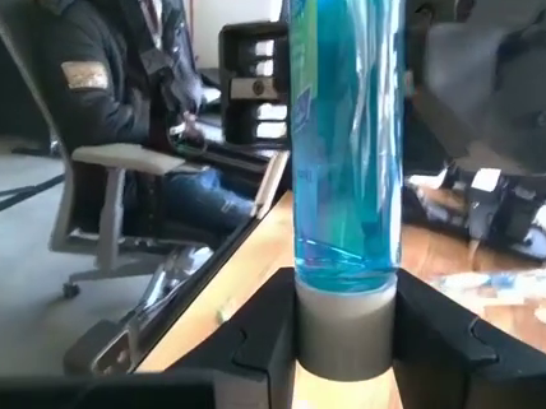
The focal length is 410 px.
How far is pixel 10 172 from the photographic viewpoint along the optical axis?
7.375 feet

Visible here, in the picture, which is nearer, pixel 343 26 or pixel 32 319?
pixel 343 26

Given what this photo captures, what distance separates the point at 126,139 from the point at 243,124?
889mm

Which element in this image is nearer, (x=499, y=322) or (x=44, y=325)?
(x=499, y=322)

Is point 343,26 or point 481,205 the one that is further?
point 481,205

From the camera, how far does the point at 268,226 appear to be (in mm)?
589

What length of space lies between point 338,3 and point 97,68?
1.064 meters

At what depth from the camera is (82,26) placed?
999mm

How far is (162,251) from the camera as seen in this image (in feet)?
4.072

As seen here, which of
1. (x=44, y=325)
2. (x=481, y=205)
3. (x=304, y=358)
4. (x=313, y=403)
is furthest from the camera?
(x=44, y=325)

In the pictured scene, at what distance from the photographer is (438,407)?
0.068 metres

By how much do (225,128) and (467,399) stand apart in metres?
0.166

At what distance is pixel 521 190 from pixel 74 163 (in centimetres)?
99.7

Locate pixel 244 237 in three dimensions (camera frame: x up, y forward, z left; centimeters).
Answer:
(-4.4, 55.6, 3.7)

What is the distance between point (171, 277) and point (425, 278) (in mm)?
902

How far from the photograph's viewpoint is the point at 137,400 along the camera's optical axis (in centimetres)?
3.5

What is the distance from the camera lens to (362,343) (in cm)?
8.6

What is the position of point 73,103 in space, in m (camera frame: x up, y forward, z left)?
(0.234, 0.998, 0.462)

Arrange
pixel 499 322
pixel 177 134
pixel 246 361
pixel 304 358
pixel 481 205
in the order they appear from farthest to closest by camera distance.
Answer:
1. pixel 177 134
2. pixel 481 205
3. pixel 499 322
4. pixel 304 358
5. pixel 246 361

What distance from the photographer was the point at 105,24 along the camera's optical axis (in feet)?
3.381

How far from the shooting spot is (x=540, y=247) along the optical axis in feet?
1.919

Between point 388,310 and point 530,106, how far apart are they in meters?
0.092

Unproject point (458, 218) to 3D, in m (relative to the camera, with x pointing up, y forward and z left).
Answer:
(-0.022, 0.633, -0.295)
